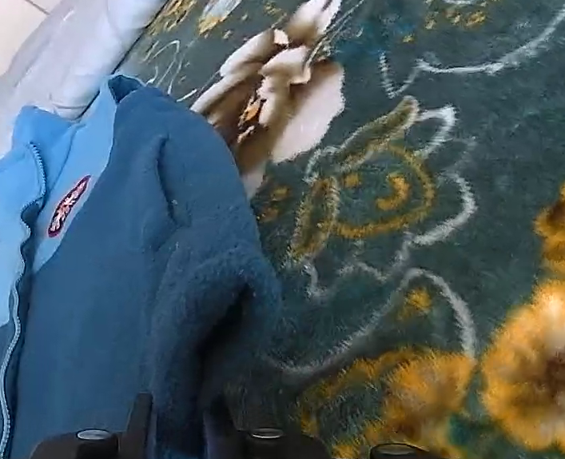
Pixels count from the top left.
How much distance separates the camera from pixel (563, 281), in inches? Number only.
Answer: 5.4
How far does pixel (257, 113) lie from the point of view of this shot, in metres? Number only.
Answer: 0.304
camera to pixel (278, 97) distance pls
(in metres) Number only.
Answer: 0.296
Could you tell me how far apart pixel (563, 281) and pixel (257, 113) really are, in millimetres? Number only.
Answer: 199
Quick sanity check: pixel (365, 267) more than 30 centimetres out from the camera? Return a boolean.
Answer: false
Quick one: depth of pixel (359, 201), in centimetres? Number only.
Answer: 20.7
